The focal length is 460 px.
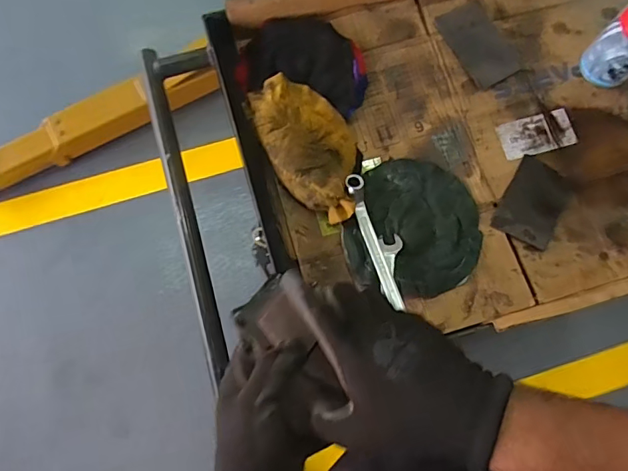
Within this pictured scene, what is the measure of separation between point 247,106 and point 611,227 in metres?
0.47

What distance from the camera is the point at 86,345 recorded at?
1.34 metres

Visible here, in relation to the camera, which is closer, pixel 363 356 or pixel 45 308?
pixel 363 356

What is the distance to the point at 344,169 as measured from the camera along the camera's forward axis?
57.3cm

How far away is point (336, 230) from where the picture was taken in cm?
55.7

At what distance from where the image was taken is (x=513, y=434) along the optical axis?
281 millimetres

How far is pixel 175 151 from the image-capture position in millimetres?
578

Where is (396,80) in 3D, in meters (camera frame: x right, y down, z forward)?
(0.109, -0.205, 0.614)

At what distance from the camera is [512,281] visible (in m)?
0.54

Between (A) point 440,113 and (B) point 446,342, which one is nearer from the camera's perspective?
(B) point 446,342

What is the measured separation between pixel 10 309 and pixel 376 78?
129.1cm

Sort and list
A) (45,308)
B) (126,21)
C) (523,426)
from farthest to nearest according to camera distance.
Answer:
(126,21) > (45,308) > (523,426)

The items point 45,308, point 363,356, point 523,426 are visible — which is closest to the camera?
point 523,426

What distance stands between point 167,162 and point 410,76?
33.5cm

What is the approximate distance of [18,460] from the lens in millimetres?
1275

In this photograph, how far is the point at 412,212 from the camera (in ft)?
1.83

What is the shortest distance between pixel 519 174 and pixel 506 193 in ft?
0.11

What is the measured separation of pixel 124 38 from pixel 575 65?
6.064 ft

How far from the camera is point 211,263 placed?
1434 millimetres

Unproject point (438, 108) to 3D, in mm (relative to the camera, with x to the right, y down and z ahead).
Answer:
(163, -166, 604)

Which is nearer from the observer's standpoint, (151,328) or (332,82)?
(332,82)

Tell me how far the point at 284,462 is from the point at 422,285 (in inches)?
10.20

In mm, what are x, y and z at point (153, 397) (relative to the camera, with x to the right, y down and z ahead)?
(-463, 467, 1334)
